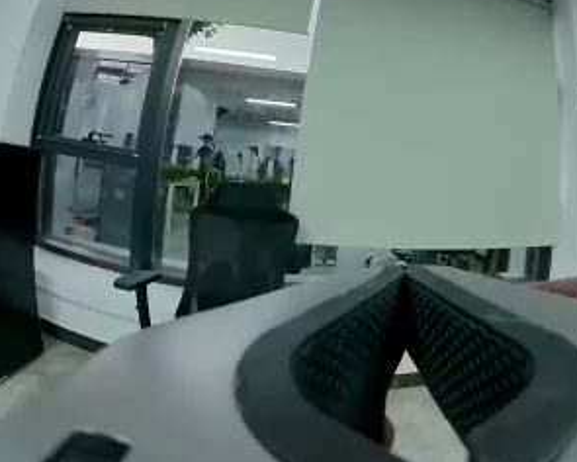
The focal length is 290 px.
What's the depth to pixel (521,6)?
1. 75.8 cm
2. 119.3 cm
2. 119.3 cm

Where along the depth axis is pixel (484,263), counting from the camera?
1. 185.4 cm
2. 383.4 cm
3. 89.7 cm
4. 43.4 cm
1. 185.4 cm

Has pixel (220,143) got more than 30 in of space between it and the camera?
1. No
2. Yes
2. Yes

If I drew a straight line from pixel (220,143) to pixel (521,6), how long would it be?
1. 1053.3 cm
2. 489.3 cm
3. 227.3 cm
3. 227.3 cm

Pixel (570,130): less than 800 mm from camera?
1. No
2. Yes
1. No

